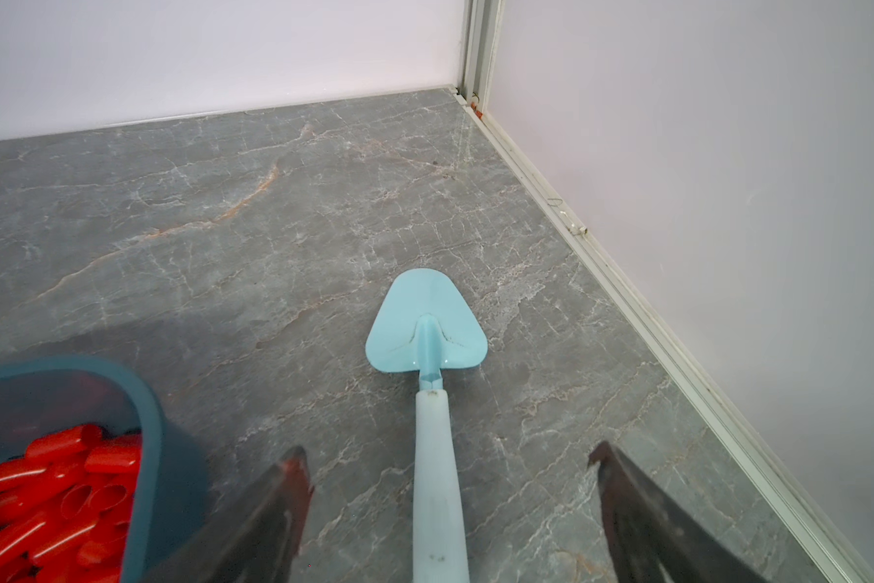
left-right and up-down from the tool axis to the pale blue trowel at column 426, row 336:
left: 15 mm and down: 26 mm
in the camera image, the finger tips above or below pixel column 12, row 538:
above
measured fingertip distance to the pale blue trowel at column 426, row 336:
102 mm
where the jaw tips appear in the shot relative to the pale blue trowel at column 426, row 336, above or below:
below
